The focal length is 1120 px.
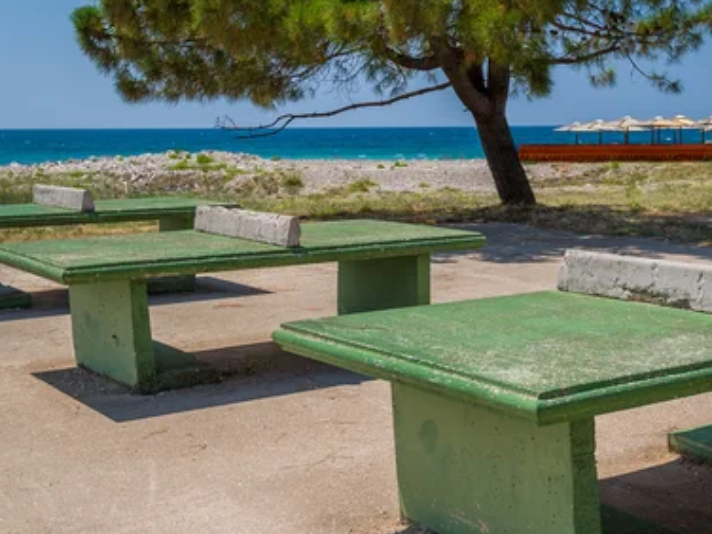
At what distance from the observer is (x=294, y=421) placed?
17.3ft

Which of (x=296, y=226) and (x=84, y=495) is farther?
(x=296, y=226)

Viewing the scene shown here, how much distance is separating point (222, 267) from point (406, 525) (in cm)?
246

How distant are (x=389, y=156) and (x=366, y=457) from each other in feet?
224

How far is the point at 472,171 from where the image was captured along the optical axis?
101 ft

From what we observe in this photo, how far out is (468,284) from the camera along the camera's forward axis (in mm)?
9115

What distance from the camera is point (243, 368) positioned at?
642cm

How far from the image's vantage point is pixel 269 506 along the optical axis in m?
4.10

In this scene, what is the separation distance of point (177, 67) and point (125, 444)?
404 inches

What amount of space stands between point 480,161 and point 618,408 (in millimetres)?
36612

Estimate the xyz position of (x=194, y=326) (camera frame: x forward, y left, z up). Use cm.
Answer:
(779, 111, -41)

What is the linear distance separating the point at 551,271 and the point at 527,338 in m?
6.21

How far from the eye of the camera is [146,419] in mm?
5382

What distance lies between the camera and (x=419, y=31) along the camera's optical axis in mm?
11514

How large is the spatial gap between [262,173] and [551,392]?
81.2ft

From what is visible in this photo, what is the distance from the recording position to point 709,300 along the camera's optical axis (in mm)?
3965

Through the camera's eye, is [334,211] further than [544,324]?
Yes

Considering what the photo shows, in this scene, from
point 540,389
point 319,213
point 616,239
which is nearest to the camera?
point 540,389

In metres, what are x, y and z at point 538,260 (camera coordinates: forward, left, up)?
(10.50, -1.72, 0.06)

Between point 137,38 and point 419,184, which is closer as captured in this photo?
point 137,38

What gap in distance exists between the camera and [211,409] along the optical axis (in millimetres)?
5543

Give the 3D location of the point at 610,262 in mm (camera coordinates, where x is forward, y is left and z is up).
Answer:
(4396, -1007, 19)

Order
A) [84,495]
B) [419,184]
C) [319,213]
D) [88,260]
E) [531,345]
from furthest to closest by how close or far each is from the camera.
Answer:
[419,184] → [319,213] → [88,260] → [84,495] → [531,345]
